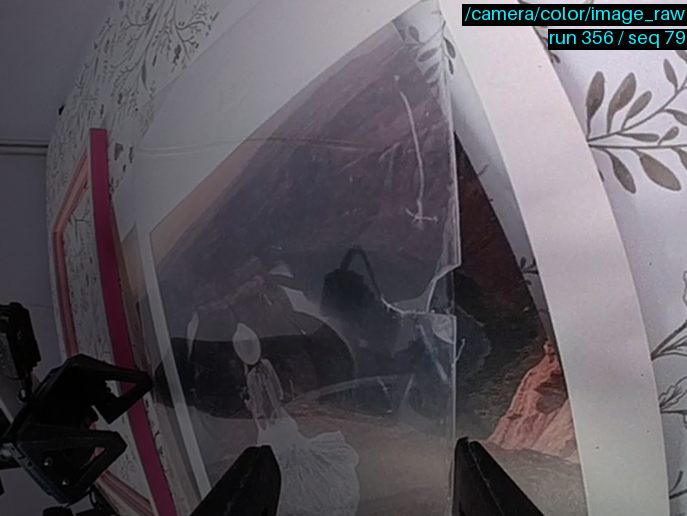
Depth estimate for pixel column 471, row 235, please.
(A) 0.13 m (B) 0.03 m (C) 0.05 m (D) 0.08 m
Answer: A
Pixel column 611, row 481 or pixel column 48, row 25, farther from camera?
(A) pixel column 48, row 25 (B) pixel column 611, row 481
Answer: A
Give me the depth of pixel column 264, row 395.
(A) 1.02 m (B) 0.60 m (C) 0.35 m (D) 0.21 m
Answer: D
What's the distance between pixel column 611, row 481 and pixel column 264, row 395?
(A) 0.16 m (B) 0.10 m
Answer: A
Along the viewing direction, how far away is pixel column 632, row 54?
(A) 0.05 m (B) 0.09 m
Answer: B
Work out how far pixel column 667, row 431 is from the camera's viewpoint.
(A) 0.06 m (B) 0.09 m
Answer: B
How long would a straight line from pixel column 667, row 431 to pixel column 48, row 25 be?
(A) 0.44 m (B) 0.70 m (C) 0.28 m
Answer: B
